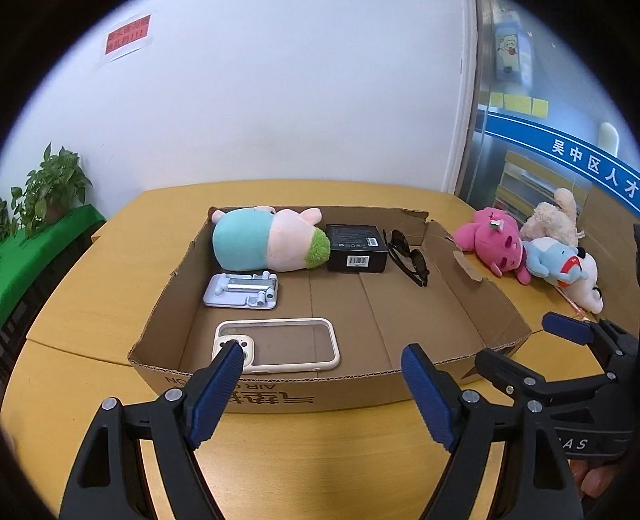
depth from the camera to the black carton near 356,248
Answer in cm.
Maybe 40.2 centimetres.

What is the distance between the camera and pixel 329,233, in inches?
It's about 17.4 inches away.

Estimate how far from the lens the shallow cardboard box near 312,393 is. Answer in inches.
7.7 inches.

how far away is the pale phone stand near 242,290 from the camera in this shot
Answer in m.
Close to 0.340 metres.

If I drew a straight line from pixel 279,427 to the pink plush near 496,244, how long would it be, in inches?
Close to 21.0 inches.

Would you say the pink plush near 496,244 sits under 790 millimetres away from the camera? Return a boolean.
true

